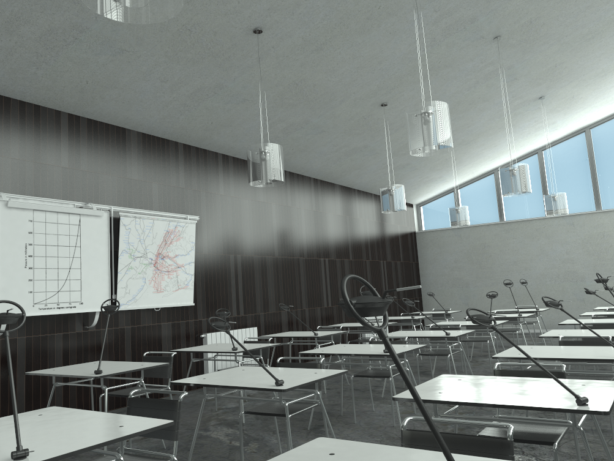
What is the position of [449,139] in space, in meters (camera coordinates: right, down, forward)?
(1.12, -0.72, 4.30)

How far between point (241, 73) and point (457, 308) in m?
8.88

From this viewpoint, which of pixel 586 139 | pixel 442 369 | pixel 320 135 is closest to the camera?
pixel 442 369

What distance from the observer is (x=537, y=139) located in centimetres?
1186

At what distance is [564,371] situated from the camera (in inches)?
115

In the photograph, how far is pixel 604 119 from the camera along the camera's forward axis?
38.8 feet

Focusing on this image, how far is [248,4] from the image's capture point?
5247 mm

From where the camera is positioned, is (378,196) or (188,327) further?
(378,196)

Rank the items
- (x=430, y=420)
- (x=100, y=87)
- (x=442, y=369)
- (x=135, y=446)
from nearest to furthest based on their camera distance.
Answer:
1. (x=430, y=420)
2. (x=135, y=446)
3. (x=100, y=87)
4. (x=442, y=369)

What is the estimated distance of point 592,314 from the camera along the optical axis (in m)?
6.82

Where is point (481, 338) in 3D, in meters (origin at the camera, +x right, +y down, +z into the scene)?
(2.37, 1.47, 7.40)

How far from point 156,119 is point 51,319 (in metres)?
2.63

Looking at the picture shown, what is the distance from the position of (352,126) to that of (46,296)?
200 inches

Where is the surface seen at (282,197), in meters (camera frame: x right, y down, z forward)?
(-0.41, -0.55, 9.10)

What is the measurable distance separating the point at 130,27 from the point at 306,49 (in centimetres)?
200

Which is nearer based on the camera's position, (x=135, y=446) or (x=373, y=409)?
(x=135, y=446)

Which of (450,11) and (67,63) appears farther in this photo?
(450,11)

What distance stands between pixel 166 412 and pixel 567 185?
38.1ft

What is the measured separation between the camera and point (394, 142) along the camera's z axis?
9.56m

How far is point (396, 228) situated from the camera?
12.8 metres

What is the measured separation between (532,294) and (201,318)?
8.11 metres

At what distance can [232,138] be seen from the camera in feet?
25.0

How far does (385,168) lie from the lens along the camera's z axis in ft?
35.2
